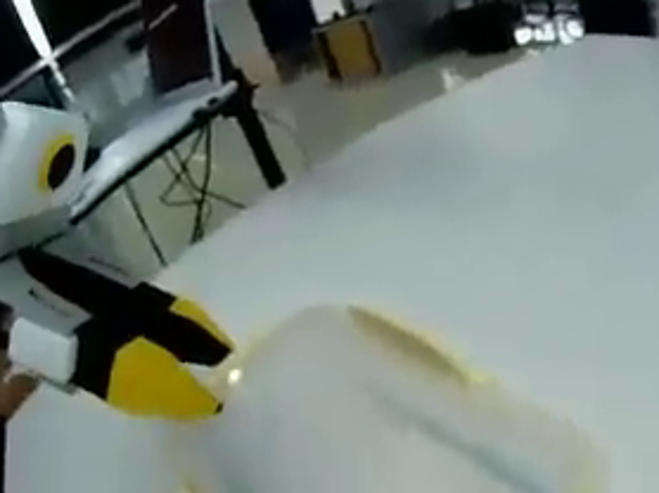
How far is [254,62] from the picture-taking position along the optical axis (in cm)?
538.9

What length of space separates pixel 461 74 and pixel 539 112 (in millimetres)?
3600

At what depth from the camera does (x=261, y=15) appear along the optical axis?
5.193 metres

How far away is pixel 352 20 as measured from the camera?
453.7cm

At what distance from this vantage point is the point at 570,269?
297mm

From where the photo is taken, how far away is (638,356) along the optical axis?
0.217 m

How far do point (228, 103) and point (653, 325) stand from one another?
22.14 inches

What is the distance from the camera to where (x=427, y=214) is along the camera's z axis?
17.09 inches

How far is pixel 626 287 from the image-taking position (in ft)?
0.859

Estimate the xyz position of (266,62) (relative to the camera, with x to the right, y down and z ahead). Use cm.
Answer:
(-79.7, -207.4, 541.3)

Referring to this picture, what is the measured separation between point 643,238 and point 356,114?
3.629 meters

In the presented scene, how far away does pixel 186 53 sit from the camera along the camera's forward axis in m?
0.676

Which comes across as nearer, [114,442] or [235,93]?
[114,442]

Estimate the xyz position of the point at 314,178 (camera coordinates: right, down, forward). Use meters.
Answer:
(-0.022, -0.086, 0.640)

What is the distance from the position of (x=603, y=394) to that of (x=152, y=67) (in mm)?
876

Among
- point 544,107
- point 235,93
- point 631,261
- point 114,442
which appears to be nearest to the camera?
point 631,261

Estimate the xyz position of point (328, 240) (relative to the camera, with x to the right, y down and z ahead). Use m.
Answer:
(-0.001, -0.006, 0.470)

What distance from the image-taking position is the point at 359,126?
11.500 feet

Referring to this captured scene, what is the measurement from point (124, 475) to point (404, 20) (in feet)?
16.272

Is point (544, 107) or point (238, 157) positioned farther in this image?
point (238, 157)

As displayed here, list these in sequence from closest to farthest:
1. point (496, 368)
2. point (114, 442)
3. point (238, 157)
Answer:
point (496, 368)
point (114, 442)
point (238, 157)

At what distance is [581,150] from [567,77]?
0.978ft

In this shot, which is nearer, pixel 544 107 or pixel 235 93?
pixel 544 107
